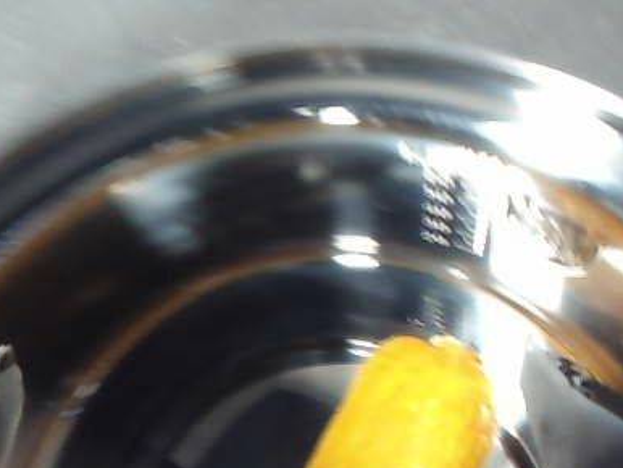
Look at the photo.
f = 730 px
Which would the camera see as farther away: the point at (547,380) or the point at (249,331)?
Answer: The point at (249,331)
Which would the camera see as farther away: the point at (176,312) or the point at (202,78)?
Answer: The point at (176,312)
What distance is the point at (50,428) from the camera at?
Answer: ~8.0 inches
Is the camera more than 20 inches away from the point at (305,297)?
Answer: Nope
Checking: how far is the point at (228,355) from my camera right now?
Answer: ~9.0 inches
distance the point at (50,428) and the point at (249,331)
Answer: ~2.5 inches
